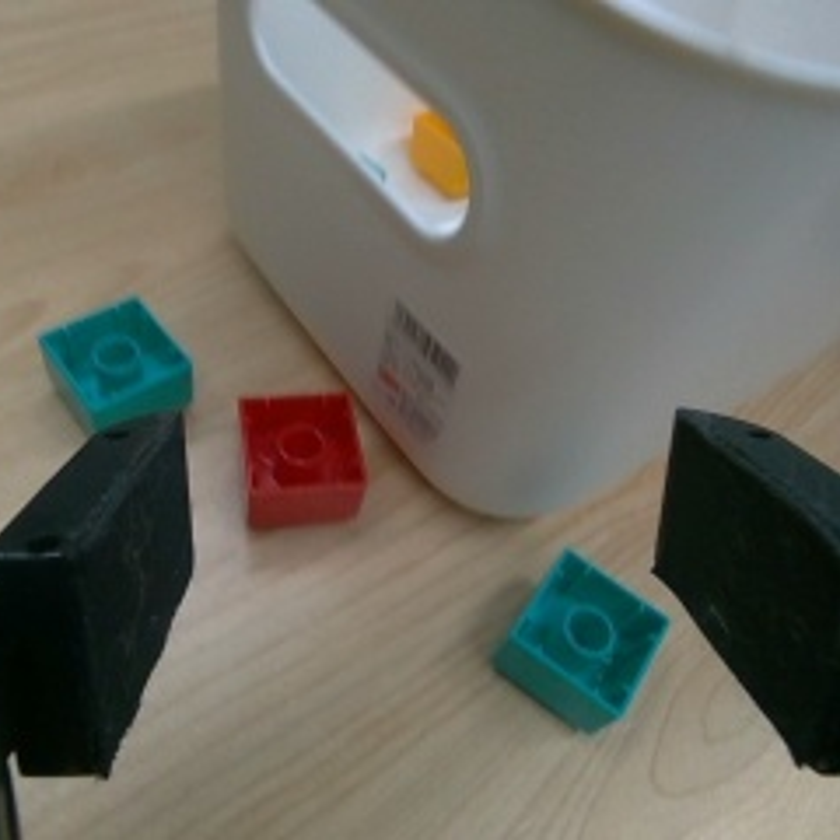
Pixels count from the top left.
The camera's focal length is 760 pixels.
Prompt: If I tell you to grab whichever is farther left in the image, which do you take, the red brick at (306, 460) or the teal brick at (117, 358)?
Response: the teal brick

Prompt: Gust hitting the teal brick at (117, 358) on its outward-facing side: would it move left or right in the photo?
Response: right

